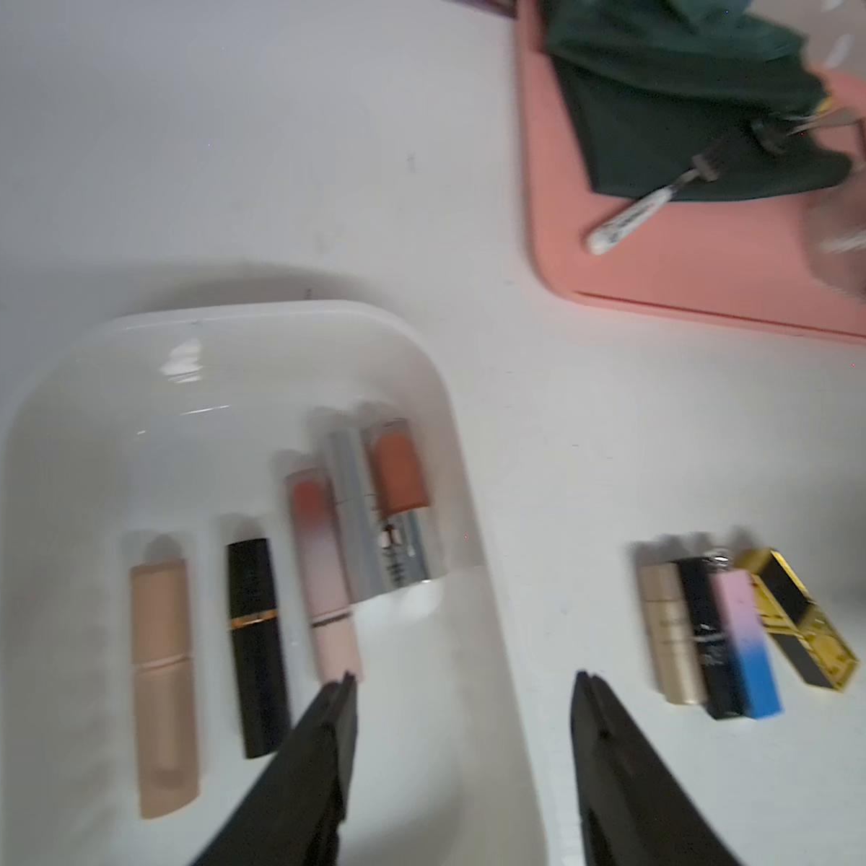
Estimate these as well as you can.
How far do the arm's fingertips sit from the lipstick @ (404, 500)?
Options: 13.9 cm | 9.2 cm
13.9 cm
Is the beige tube @ (164, 680) less than 10 cm away from the gripper tips or not?
Options: Yes | No
No
